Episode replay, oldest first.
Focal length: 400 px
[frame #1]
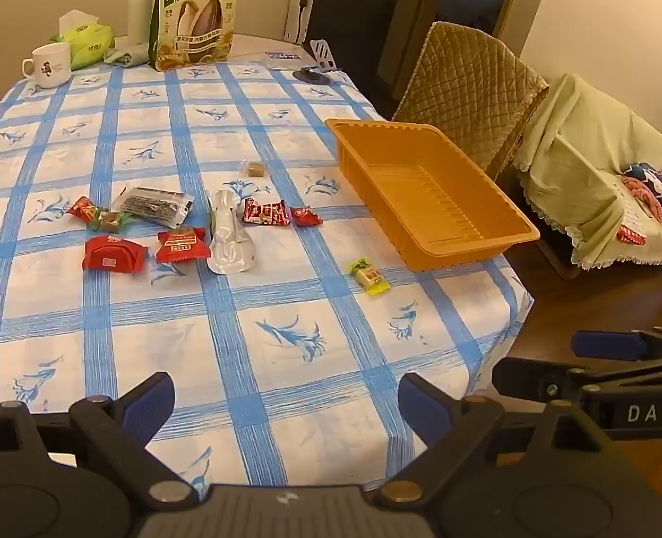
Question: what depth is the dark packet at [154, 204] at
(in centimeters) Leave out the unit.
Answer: 40.4

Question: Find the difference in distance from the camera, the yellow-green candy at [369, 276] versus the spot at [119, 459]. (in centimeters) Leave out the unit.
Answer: 36.5

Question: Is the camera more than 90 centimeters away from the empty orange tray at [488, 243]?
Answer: No.

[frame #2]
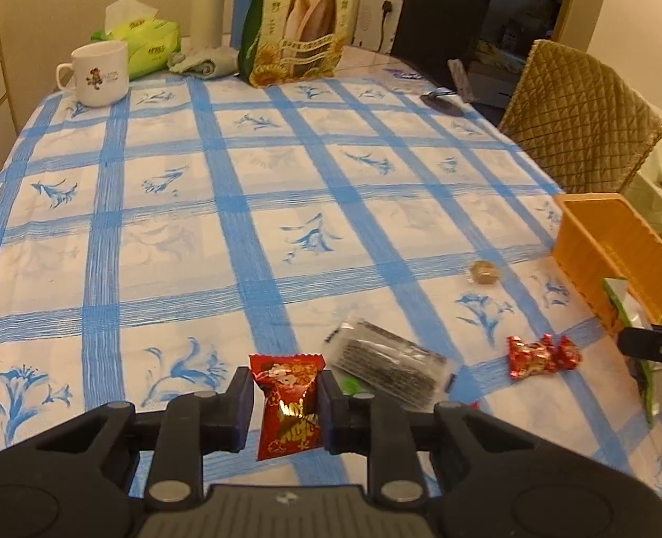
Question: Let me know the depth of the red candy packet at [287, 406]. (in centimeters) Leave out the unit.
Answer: 13.5

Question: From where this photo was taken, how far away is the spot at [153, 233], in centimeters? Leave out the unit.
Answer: 31.2

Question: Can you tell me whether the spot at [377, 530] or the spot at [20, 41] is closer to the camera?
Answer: spot at [377, 530]

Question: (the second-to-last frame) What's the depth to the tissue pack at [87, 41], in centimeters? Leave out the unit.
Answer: 66.8

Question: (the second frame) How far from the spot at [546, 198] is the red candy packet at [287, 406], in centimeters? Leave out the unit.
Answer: 52.7

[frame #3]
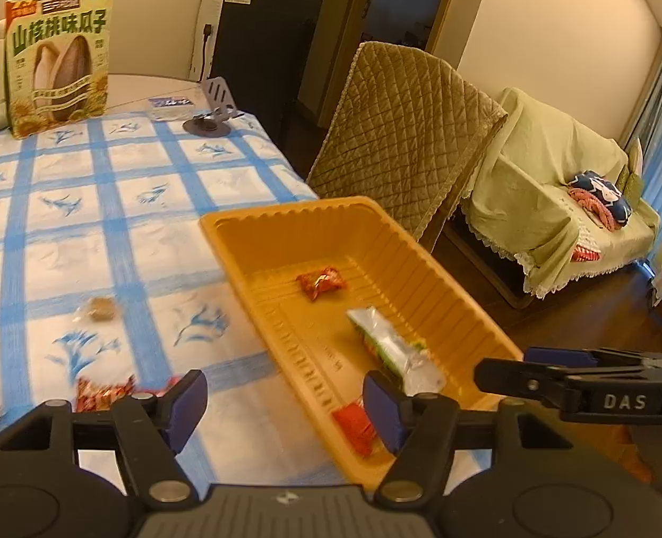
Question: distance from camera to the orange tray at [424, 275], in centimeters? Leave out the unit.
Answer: 41.0

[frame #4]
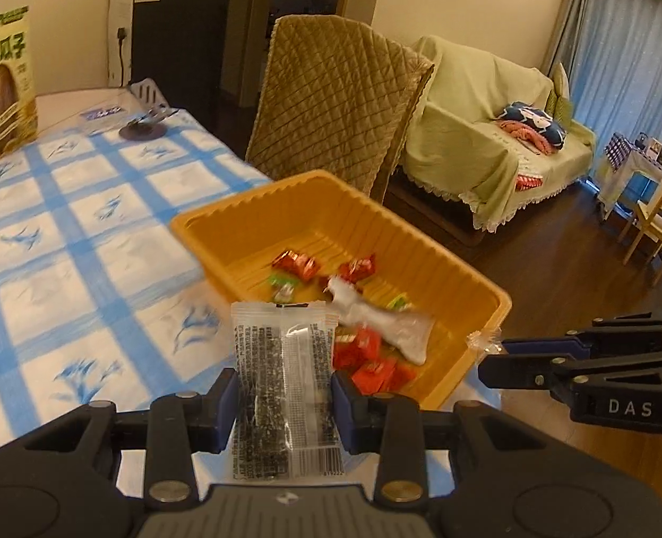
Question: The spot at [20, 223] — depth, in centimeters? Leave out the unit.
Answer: 37.8

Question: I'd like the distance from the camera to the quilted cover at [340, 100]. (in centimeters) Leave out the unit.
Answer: 88.3

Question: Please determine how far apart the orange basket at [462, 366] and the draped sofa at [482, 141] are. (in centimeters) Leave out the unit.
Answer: 167.0

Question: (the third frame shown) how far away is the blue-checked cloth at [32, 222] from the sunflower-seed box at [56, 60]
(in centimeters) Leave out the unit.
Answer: 31.7

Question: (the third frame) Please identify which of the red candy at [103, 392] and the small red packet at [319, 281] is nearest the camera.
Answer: red candy

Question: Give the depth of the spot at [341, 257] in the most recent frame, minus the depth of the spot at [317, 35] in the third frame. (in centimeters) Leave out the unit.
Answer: -220.0

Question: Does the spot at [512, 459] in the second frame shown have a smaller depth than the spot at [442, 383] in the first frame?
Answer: Yes.

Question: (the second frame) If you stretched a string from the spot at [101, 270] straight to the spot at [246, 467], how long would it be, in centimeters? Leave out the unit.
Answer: 18.9

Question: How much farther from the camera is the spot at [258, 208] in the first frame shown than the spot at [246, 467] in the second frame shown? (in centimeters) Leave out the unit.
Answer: 24.7

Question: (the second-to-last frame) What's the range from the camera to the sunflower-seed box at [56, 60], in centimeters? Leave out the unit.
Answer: 45.9

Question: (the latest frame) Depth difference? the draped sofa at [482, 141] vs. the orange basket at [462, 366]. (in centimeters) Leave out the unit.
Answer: 140.2

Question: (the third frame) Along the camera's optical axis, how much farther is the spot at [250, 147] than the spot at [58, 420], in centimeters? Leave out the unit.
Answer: 56.4

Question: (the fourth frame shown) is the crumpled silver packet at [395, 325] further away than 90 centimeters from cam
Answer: No.

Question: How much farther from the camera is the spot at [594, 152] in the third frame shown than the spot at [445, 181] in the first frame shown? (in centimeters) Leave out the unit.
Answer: 189.9

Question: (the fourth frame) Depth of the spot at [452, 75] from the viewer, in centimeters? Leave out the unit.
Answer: 192.3

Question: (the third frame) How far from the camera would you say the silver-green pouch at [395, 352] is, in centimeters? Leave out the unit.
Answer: 35.3

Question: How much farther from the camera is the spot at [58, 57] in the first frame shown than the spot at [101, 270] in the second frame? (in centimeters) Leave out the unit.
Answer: 29.8

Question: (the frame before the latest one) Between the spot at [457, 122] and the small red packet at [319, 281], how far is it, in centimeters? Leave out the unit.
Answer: 58.0

